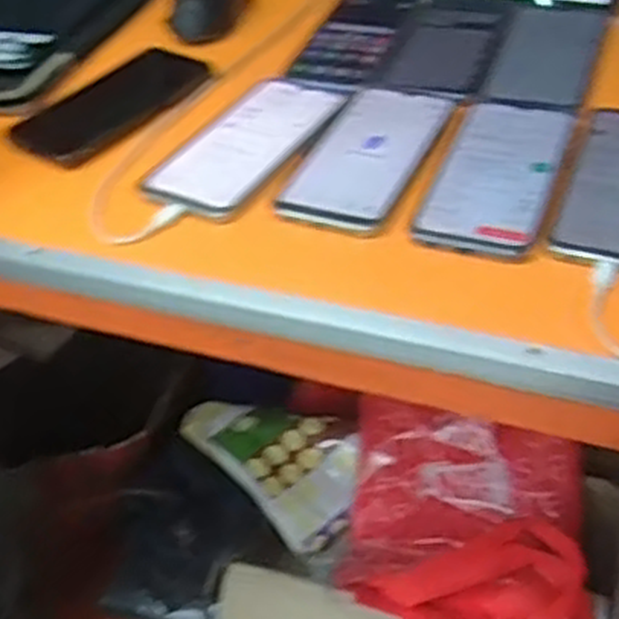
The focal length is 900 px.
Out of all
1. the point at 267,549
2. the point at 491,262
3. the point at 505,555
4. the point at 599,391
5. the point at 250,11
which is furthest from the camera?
the point at 267,549

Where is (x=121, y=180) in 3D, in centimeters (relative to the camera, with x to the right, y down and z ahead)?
(-13.0, -9.0, 62.4)

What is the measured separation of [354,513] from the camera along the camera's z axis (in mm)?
1058

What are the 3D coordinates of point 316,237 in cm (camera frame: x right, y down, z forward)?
(0.5, -4.7, 57.8)

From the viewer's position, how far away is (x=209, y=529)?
103.5cm

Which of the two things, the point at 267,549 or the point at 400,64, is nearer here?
the point at 400,64

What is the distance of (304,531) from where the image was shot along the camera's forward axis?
3.438 feet

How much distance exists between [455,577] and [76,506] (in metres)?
0.462

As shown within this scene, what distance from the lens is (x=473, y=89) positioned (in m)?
0.678

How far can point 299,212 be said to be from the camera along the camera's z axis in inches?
23.11

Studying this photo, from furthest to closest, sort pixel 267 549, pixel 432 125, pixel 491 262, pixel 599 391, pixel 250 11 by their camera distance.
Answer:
pixel 267 549 > pixel 250 11 > pixel 432 125 > pixel 491 262 > pixel 599 391

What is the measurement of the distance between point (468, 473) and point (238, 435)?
282mm

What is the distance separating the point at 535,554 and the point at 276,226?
0.505 m

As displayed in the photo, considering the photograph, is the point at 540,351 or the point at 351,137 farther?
the point at 351,137

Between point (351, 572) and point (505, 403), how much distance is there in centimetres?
54.0

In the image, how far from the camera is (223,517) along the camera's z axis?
3.417ft

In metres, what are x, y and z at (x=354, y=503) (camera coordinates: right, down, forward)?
(0.054, 0.230, 1.066)

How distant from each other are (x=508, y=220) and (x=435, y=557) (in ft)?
1.666

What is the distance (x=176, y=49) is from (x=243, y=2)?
0.118 metres

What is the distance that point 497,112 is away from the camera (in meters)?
0.651

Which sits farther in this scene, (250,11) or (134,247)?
(250,11)

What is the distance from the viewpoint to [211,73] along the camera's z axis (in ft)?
2.450

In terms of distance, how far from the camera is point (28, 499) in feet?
3.131
